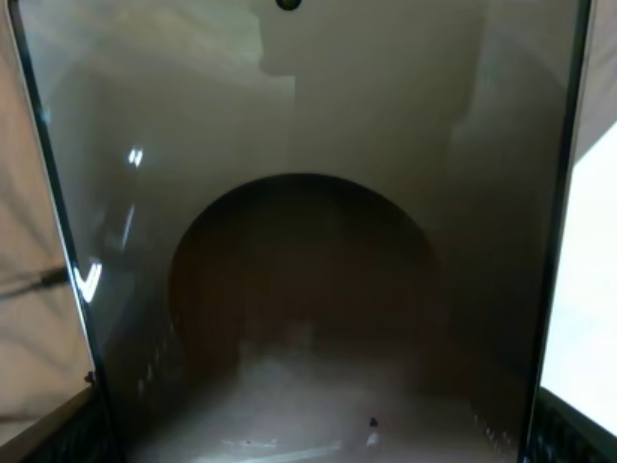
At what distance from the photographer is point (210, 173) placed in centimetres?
7.4

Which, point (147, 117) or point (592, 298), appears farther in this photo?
point (592, 298)

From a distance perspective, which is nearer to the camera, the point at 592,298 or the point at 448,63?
the point at 448,63

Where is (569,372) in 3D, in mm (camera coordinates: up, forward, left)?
(-178, 593, -330)

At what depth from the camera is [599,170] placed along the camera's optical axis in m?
0.525

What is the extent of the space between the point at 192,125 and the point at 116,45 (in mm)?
15

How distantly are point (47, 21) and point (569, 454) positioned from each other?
9.9cm

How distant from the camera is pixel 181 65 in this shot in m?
0.070

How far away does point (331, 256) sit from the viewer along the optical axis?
7.7cm

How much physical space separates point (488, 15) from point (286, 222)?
41 mm

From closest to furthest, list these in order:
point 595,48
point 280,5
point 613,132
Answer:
point 280,5 → point 595,48 → point 613,132

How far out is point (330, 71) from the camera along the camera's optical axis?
6.9cm

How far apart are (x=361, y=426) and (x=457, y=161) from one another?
48mm

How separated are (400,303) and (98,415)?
0.179 ft

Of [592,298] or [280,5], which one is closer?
[280,5]

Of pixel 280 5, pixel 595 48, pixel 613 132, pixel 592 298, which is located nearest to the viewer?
pixel 280 5

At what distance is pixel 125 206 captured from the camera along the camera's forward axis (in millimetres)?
76

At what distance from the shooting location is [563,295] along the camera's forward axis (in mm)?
588

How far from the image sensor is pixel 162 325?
0.082 meters

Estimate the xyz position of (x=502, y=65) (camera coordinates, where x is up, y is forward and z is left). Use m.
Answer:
(0.023, 0.068, -0.027)

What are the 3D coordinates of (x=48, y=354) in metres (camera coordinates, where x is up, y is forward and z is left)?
(-0.110, 0.440, 0.231)

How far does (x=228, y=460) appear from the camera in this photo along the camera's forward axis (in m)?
0.088

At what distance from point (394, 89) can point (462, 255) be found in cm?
2.7
